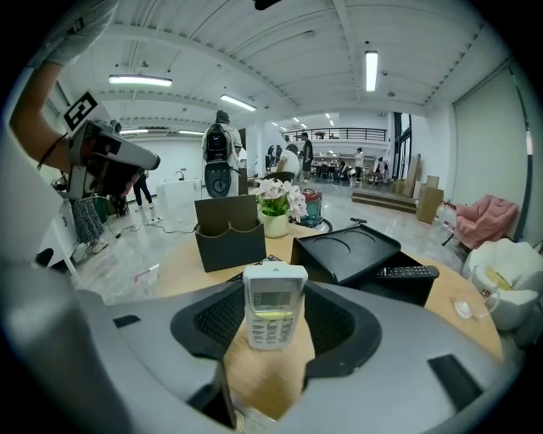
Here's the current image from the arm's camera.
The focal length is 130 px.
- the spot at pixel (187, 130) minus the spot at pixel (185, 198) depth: 117 centimetres
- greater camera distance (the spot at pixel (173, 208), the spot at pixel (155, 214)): the spot at pixel (173, 208)
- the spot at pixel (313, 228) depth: 153 centimetres
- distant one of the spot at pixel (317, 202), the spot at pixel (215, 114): the spot at pixel (215, 114)
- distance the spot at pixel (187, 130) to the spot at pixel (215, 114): 150 centimetres
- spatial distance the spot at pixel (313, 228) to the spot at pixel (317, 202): 32 centimetres
